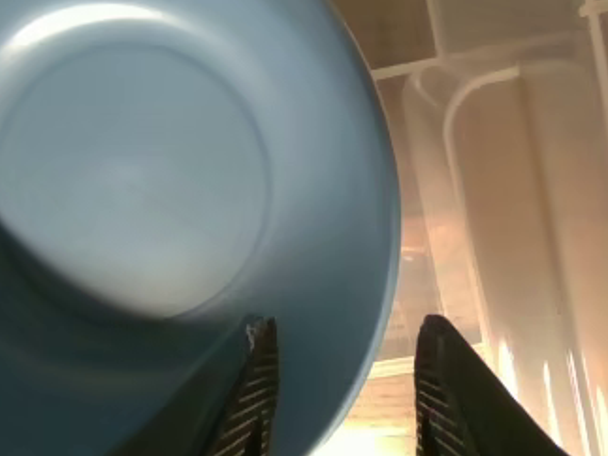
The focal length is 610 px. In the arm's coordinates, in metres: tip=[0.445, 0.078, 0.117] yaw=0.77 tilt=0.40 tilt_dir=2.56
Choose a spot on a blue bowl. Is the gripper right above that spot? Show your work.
Blue bowl: pixel (70, 161)
Where the gripper would land: (372, 224)
Offset right in the picture ≈ -0.097 m
Offset up in the picture ≈ 0.024 m
Picture right, in the arm's axes = (cos(yaw), sin(yaw)) = (cos(0.77), sin(0.77)) = (0.718, 0.696)
Picture up, in the arm's axes = (-sin(yaw), cos(yaw)) = (-0.696, 0.718)
Move = offset right × picture right + offset up × picture up = -0.097 × (0.718, 0.696) + 0.024 × (-0.696, 0.718) = (-0.086, -0.050) m
Target = tip + move = (0.445, 0.078) + (-0.086, -0.050) = (0.359, 0.028) m
Distance to move = √((-0.086)² + (-0.050)²) = 0.099 m
Lined up (within 0.02 m)? 0.099 ≥ 0.02, so no
